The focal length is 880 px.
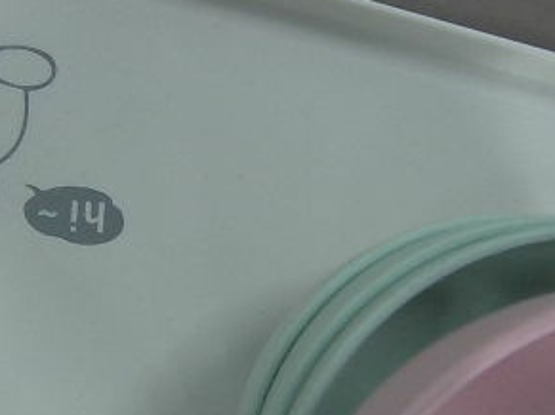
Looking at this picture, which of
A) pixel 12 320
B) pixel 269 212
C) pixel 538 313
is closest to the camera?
pixel 538 313

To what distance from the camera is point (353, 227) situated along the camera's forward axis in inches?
10.79

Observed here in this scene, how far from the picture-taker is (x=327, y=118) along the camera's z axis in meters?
0.27

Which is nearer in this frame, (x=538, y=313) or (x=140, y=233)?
(x=538, y=313)

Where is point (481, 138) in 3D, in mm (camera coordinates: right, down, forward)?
(64, -22, 286)

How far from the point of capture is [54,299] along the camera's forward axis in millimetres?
249

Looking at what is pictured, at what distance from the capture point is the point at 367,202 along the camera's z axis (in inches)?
10.84

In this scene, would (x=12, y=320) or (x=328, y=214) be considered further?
(x=328, y=214)

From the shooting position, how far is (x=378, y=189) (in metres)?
0.28

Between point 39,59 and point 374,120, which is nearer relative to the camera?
point 39,59

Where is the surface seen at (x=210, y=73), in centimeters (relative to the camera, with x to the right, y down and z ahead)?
(-2.0, -4.0, 26.1)

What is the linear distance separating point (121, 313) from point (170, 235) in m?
0.03

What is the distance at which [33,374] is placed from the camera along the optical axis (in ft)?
0.81

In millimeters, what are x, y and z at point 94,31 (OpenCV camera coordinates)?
(-53, -51, 251)

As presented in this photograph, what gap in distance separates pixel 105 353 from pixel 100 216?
4.0 cm

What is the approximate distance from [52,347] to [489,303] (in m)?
0.12

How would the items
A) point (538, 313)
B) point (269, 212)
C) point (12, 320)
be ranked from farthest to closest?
point (269, 212) > point (12, 320) > point (538, 313)

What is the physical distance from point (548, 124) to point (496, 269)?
6.2 centimetres

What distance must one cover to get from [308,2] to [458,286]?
9.5 centimetres

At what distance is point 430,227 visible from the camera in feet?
0.92

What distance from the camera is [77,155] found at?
9.85 inches

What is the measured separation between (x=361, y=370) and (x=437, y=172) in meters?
0.08

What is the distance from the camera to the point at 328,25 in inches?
10.67
